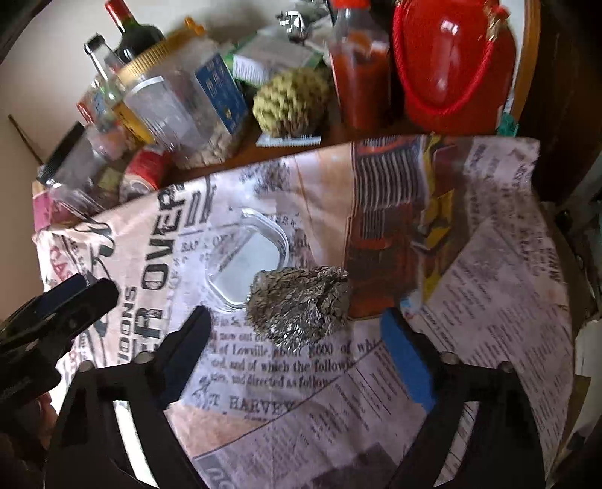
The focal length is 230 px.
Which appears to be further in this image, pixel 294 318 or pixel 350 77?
pixel 350 77

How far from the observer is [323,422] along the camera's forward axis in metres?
0.125

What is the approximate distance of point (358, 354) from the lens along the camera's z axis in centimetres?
14.0

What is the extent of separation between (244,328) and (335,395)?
84mm

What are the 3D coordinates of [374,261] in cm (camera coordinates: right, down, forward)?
(5.9, 0.9, 16.3)

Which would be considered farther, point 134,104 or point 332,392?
point 134,104

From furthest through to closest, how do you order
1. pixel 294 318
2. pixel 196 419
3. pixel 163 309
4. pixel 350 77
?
pixel 163 309 → pixel 350 77 → pixel 196 419 → pixel 294 318

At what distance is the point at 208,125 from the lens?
0.221 meters

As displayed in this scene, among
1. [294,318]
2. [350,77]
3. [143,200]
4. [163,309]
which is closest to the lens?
[294,318]

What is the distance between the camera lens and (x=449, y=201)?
6.42 inches

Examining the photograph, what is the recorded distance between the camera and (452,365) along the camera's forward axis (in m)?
0.063

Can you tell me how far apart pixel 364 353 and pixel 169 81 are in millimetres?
285

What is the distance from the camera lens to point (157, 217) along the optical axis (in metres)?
0.243

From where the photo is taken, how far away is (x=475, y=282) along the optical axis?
133mm

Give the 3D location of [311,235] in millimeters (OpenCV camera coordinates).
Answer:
(14, -11, 184)

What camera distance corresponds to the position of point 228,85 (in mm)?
208

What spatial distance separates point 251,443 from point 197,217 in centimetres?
21.8

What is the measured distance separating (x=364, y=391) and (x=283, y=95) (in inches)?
10.29

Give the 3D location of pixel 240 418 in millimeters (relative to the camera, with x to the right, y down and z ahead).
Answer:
(-41, 129, 139)

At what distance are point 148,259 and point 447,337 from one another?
0.960ft

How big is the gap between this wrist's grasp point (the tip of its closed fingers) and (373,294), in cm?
6.0

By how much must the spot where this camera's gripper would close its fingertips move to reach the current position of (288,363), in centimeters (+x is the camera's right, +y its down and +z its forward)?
(-0.6, 4.4, 2.0)

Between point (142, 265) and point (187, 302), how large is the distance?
0.294 feet

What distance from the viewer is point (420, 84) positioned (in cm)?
13.5

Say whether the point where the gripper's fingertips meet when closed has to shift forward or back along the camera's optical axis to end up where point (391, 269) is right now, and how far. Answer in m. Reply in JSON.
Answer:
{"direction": "forward", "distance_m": 0.028}

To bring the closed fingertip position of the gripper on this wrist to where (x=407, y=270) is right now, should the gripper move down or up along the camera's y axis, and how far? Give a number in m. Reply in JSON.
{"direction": "up", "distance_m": 0.021}

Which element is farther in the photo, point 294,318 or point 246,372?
point 246,372
